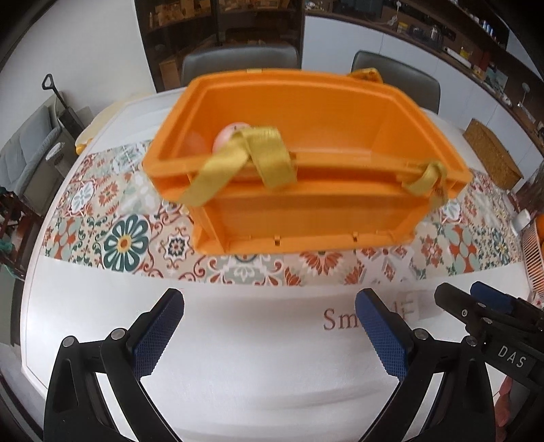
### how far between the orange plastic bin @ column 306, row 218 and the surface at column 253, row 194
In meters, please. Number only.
0.076

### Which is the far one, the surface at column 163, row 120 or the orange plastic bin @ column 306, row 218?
surface at column 163, row 120

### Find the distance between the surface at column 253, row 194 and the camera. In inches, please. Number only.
5.7

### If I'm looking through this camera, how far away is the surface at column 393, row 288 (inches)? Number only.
8.8

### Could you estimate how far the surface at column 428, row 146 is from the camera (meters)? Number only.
0.173

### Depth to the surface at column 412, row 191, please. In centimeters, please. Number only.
13.4

